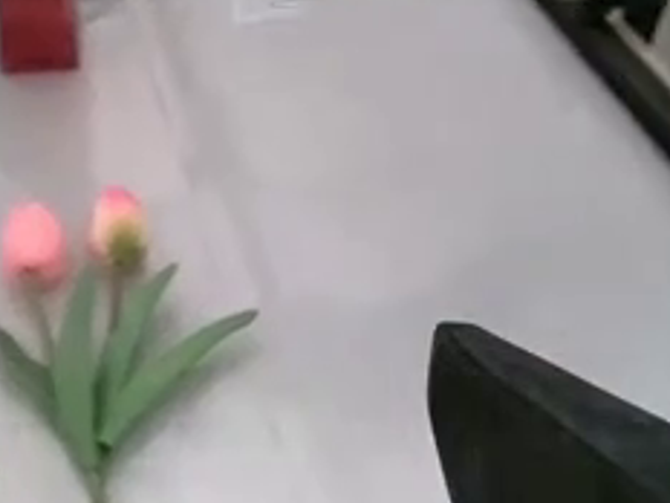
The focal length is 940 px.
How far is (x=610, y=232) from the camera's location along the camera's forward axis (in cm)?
54.3

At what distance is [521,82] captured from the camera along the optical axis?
0.63m

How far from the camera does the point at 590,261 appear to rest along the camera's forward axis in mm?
527

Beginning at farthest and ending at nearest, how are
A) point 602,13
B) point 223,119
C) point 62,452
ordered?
point 602,13, point 223,119, point 62,452

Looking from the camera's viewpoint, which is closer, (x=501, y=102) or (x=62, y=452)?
(x=62, y=452)

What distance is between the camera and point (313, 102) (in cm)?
59.6

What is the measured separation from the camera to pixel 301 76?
24.19 inches

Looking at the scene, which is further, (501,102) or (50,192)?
(501,102)

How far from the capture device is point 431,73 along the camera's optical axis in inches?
24.75

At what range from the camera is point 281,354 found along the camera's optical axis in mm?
460

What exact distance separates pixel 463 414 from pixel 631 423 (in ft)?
0.06

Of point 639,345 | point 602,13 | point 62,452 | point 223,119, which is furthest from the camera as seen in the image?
point 602,13

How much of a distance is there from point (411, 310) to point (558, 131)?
0.18m

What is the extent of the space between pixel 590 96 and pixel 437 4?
0.429 ft

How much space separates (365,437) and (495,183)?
0.624 ft

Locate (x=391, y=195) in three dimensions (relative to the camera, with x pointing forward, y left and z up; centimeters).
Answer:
(54.5, -2.9, 3.2)

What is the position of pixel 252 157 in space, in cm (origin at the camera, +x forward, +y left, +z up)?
(55.4, 5.0, 5.6)

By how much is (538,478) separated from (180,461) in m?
0.34

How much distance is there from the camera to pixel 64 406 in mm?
408

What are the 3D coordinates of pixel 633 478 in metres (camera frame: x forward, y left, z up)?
(0.077, -0.021, -0.017)

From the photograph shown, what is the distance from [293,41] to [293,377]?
0.905ft

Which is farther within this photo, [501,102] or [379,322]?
[501,102]

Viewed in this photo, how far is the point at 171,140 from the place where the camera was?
557 millimetres
